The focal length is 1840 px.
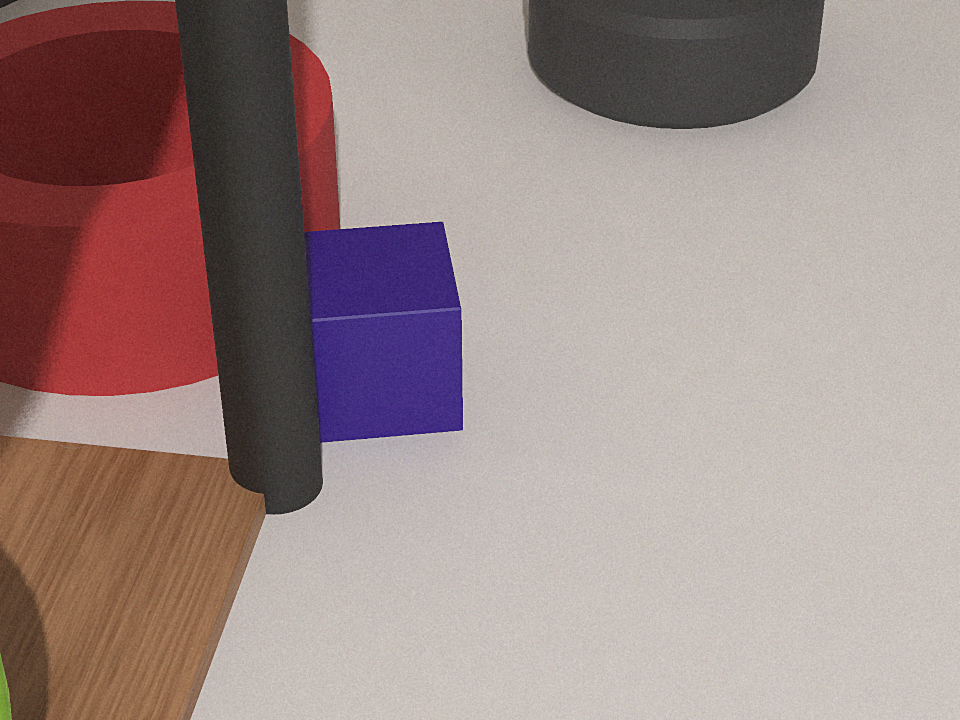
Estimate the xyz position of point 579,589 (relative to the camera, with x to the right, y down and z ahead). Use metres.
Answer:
(0.021, 0.048, 0.385)

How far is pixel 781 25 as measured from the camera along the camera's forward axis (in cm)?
51.8

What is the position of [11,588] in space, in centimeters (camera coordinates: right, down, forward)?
(-9.6, 4.7, 37.8)

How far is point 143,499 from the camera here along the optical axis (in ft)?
1.308

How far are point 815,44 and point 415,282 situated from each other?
0.614 feet

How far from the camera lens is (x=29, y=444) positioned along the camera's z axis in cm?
41.4

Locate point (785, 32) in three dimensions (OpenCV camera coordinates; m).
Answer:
(0.086, -0.092, 0.521)

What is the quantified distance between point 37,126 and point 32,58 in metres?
0.020

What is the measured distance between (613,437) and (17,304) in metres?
0.140

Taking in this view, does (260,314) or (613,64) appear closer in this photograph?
(260,314)

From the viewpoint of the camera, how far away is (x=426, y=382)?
0.415m

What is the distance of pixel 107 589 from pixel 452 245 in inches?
5.92

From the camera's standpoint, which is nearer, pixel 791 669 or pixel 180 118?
pixel 791 669

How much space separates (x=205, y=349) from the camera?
43.6 cm

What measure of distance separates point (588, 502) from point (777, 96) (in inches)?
6.98

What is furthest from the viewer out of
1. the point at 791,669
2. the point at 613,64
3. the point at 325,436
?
the point at 613,64

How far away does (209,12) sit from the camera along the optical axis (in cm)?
33.0

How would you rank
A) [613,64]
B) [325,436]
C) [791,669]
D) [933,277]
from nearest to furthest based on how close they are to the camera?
[791,669]
[325,436]
[933,277]
[613,64]

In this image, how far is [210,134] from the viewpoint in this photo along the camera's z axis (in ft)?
1.136

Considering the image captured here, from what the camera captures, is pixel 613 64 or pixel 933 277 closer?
pixel 933 277

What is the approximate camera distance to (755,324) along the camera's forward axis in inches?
18.03

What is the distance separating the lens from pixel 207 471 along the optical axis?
40.6cm

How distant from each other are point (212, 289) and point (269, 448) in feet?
0.130
